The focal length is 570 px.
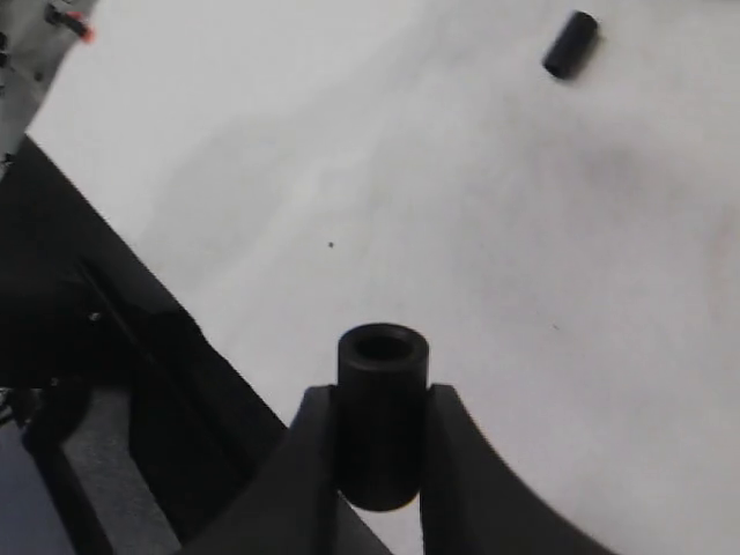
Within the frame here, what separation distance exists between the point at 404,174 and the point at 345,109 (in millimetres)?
90

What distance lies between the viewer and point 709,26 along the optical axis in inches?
12.38

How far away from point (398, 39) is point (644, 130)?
20.2 centimetres

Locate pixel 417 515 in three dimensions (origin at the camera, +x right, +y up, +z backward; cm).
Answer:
(2.5, -15.4, -33.9)

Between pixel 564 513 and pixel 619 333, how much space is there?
3.80 inches

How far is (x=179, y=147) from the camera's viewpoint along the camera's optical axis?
0.571 m

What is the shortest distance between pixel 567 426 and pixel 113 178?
0.527 metres

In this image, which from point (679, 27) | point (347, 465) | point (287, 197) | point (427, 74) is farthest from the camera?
point (287, 197)

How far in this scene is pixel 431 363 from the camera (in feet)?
1.176

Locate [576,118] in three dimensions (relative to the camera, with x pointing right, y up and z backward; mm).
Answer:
(121, 81, -345)

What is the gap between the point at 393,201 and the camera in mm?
406

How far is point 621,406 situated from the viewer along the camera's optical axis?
29.4 cm

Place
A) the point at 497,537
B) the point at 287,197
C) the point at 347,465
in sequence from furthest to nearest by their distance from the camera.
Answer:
the point at 287,197 > the point at 347,465 > the point at 497,537

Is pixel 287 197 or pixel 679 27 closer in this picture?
pixel 679 27

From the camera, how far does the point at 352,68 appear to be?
46.4cm

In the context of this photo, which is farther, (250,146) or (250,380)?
(250,146)

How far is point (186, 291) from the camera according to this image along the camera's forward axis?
507 mm

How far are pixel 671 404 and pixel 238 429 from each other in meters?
0.294

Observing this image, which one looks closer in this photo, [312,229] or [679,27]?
[679,27]

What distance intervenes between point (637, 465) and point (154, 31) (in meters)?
0.633

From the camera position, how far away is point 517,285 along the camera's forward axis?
1.116 ft

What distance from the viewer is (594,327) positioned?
1.017 ft

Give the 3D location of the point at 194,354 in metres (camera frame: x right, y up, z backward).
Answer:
(-0.149, -0.083, -0.475)
